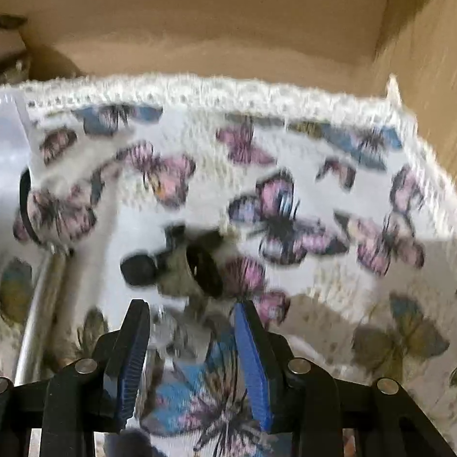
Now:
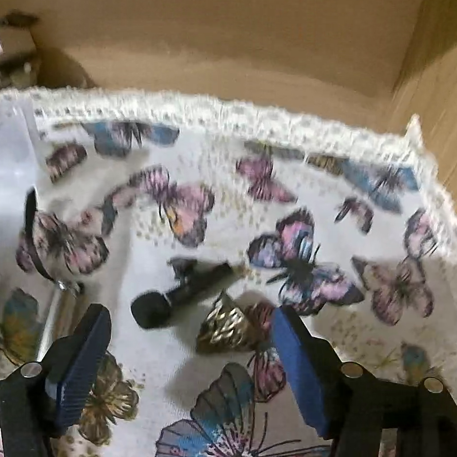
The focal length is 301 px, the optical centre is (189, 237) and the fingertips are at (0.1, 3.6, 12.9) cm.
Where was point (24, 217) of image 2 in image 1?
[19, 195]
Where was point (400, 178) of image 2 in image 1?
[384, 139]
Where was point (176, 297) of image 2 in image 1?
[164, 259]
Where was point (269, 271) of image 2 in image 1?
[249, 227]
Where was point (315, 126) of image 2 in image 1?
[294, 94]
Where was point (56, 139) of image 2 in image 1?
[48, 126]
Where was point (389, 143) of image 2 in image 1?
[370, 106]
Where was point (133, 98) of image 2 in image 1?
[118, 82]
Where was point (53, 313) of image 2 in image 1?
[43, 274]
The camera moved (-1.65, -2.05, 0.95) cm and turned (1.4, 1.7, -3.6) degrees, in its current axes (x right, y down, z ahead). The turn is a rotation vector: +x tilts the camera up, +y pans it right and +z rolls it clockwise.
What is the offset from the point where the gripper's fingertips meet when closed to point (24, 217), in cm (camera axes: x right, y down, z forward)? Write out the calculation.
Same point in image 1: (19, 195)
Lens distortion: too large to triangulate
Estimated depth ≈ 17.7 cm
Right of the camera ≈ -10.9 cm
Down from the camera ≈ -1.3 cm
Offset = (right, down, depth) − fingertips = (-10.9, -1.3, 17.7) − (0.1, 3.6, 12.9) = (-11.0, -4.9, 4.8) cm
Between the fingers? no
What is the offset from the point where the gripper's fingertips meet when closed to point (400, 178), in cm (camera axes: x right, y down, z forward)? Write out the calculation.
Same point in image 1: (384, 139)
Lens distortion: too large to triangulate
Estimated depth ≈ 22.8 cm
Right of the camera ≈ 19.9 cm
Down from the camera ≈ -5.5 cm
Offset = (right, down, depth) − fingertips = (19.9, -5.5, 22.8) − (0.1, 3.6, 12.9) = (19.8, -9.1, 9.9) cm
Between the fingers? no
